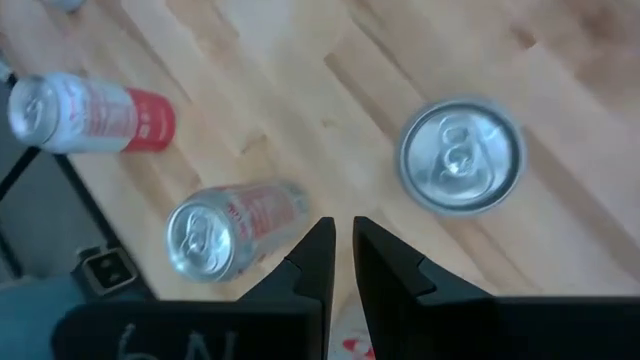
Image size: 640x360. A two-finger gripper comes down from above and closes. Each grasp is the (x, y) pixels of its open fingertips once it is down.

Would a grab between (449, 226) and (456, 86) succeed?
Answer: Yes

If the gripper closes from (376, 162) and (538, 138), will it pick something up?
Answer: Yes

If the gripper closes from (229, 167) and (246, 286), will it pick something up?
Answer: Yes

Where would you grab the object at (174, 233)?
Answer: [[210, 174], [248, 286]]

